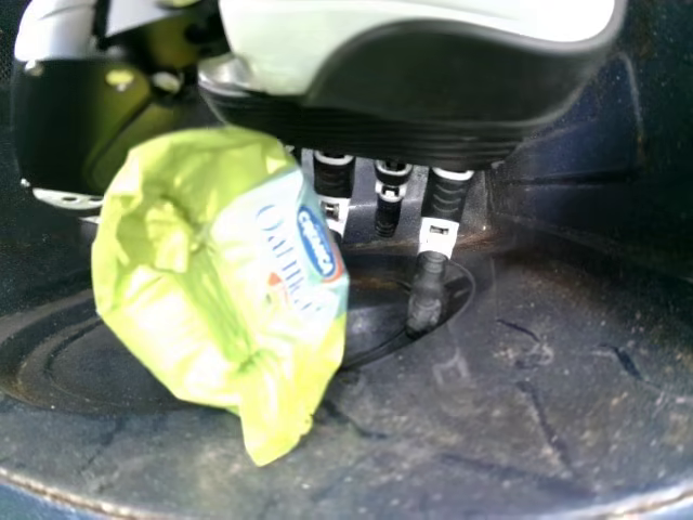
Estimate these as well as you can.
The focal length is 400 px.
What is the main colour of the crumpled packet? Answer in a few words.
Bright yellow-green
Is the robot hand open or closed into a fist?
The robot hand is open, with its fingers extended.
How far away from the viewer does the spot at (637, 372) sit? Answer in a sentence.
Looking through the camera, the spot at (637, 372) is about 6.4 cm away.
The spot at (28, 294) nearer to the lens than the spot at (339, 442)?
no
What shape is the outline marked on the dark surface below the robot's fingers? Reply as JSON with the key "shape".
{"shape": "round"}
